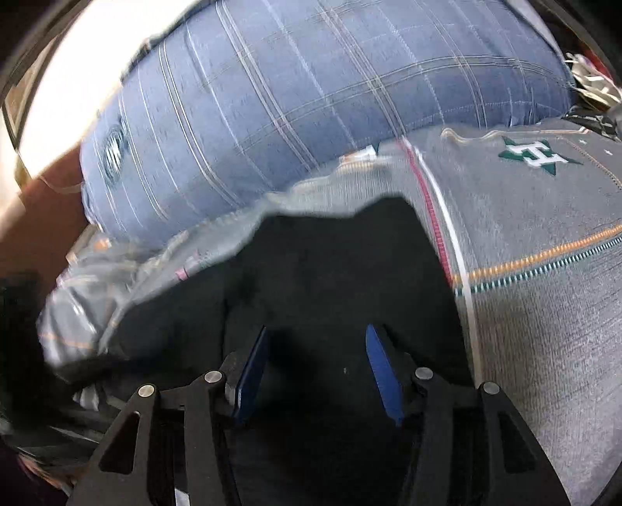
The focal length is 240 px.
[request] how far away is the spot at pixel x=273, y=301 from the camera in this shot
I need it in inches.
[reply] 5.9
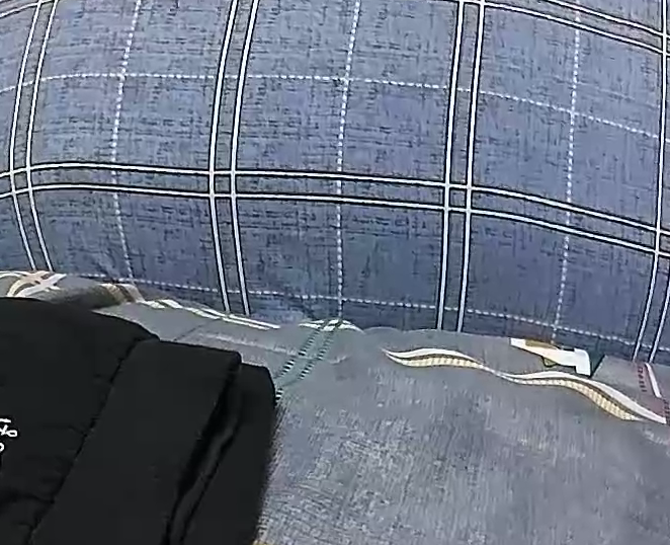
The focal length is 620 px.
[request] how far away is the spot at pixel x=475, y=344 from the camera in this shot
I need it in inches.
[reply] 15.6
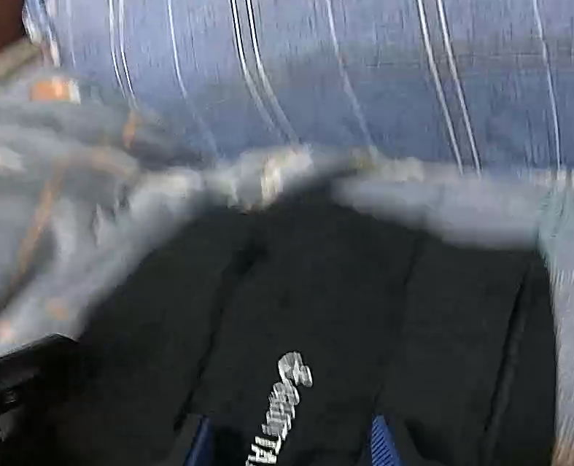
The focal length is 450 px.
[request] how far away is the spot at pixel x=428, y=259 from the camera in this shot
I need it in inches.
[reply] 5.6
